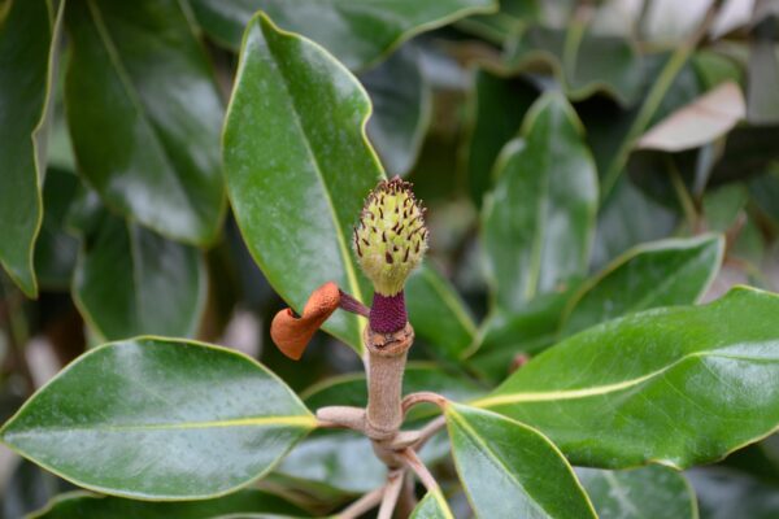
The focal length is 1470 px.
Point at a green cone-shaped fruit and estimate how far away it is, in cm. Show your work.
Pixel: (390, 236)
Endpoints: (384, 295), (396, 177)
Apparent span = √((396 − 384)² + (295 − 177)²) = 119 px
Physical span ≈ 4.0 cm
Depth = focal length × physical span / apparent span = 1470 × 4.0 / 119 = 49.4 cm
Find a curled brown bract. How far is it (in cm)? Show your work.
Pixel: (304, 323)
Endpoints: (278, 347), (336, 286)
Apparent span = √((336 − 278)² + (347 − 286)²) = 84 px
Physical span ≈ 3.0 cm
Depth = focal length × physical span / apparent span = 1470 × 3.0 / 84 = 52.5 cm
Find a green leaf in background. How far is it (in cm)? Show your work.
Pixel: (299, 166)
Endpoints: (262, 16), (327, 330)
Apparent span = √((327 − 262)² + (330 − 16)²) = 321 px
Physical span ≈ 12.8 cm
Depth = focal length × physical span / apparent span = 1470 × 12.8 / 321 = 58.6 cm
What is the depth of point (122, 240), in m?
0.761
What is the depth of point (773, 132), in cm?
74.4
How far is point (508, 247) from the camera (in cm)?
73.8
